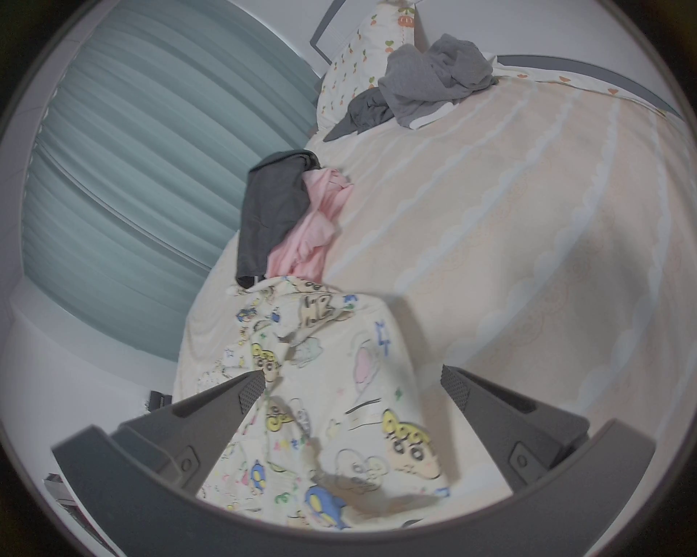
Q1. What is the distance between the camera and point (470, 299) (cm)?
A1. 12.2 cm or so.

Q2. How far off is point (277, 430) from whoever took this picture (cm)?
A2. It's about 16.8 cm away.

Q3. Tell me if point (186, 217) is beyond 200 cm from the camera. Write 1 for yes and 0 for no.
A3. 0

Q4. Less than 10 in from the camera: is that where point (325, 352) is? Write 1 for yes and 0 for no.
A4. 1

